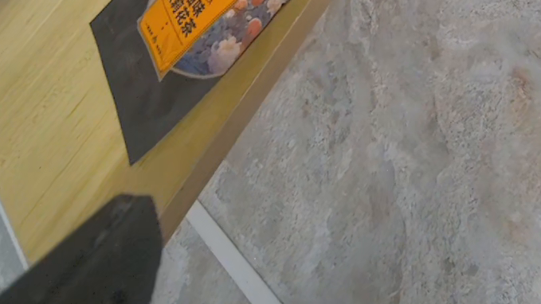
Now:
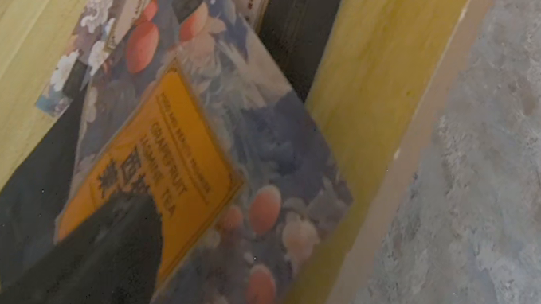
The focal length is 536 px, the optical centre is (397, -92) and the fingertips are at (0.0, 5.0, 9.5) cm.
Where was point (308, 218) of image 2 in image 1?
out of view
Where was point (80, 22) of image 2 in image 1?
out of view
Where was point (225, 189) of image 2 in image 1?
out of view
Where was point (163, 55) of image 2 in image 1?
out of view
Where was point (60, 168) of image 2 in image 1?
out of view
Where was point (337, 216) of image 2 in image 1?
out of view
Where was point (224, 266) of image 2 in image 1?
[235, 24]
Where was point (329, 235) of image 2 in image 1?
out of view
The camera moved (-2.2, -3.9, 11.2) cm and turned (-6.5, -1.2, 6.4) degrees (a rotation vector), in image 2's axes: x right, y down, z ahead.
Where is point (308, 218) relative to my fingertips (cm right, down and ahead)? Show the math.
Match in image 1: out of view, so can't triangulate
Depth by eye ≈ 9.5 cm
Right of the camera ≈ -1.6 cm
Down from the camera ≈ 5.1 cm
Offset = (right, down, depth) − fingertips = (-1.6, 5.1, 9.5) − (0.0, 5.0, 9.5) = (-1.6, 0.1, 0.0) cm
Would closing now pinch that exact spot? yes
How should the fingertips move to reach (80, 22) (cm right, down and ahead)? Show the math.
Match in image 1: out of view, so can't triangulate
Depth by eye ≈ 15.3 cm
Right of the camera ≈ -9.0 cm
Down from the camera ≈ 3.0 cm
Offset = (right, down, depth) − fingertips = (-9.0, 3.0, 15.3) − (0.0, 5.0, 9.5) = (-9.0, -2.0, 5.8) cm
Would closing now pinch that exact spot? no
